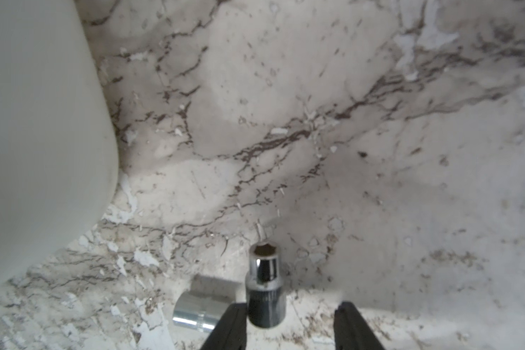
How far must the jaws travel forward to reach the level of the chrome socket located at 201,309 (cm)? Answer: 0.7 cm more.
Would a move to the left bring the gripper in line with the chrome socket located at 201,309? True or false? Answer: True
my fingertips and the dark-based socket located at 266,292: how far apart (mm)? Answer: 13 mm away.
